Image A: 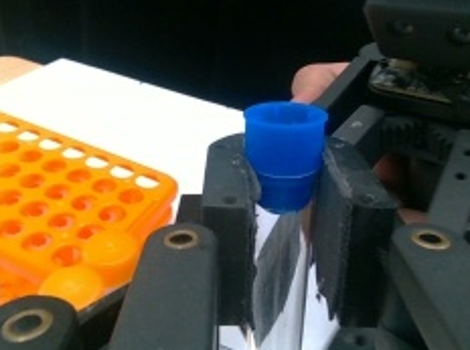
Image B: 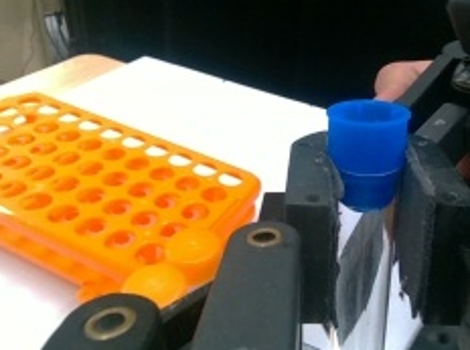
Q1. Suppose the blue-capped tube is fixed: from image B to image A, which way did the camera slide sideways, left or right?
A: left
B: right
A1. B

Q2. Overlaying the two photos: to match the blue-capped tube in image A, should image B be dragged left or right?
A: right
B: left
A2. B

